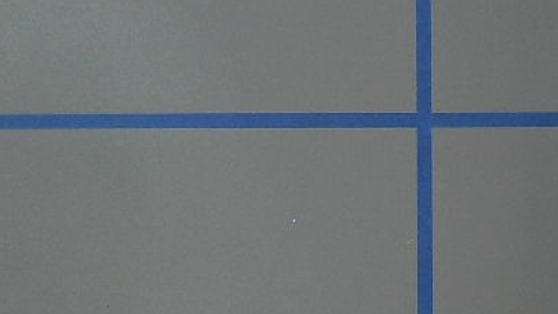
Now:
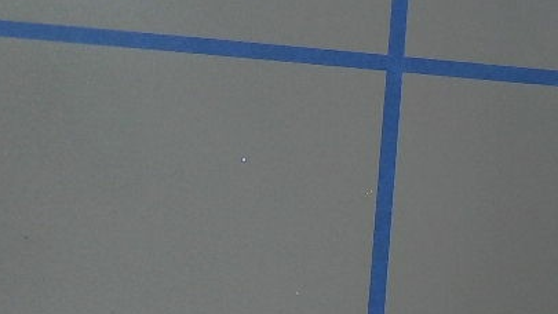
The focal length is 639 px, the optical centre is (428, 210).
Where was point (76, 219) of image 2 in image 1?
[149, 287]
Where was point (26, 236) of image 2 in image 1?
[107, 305]
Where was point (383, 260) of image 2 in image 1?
[428, 304]
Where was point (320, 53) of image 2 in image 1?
[354, 116]
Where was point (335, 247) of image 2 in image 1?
[382, 294]
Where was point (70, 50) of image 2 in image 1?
[132, 135]
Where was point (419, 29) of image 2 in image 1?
[444, 86]
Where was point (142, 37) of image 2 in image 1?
[194, 118]
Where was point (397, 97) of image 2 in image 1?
[428, 150]
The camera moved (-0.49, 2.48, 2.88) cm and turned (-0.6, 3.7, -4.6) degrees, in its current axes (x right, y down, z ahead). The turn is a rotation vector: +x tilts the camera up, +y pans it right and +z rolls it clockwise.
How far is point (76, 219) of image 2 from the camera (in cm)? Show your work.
Match in image 1: (149, 287)
Lens distortion: small
With the camera's turn undone = (149, 287) rotated by (0.6, -3.7, 4.6) degrees = (93, 258)
Shift in y = 258 − 219 = 39 px
Pixels from centre = 258 − 210 = 48 px
Depth = (focal length × move down − pixels from centre × move ahead) ÷ shift = (639 × 2.48 − 48 × 2.88) ÷ 39 = (1584.72 − 138.24) ÷ 39 = 1446.48 ÷ 39 = 37.1 cm
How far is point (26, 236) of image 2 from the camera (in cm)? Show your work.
Match in image 1: (107, 305)
Lens distortion: small
With the camera's turn undone = (107, 305) rotated by (0.6, -3.7, 4.6) degrees = (47, 273)
Shift in y = 273 − 236 = 37 px
Pixels from centre = 273 − 210 = 63 px
Depth = (focal length × move down − pixels from centre × move ahead) ÷ shift = (639 × 2.48 − 63 × 2.88) ÷ 37 = (1584.72 − 181.44) ÷ 37 = 1403.28 ÷ 37 = 37.9 cm
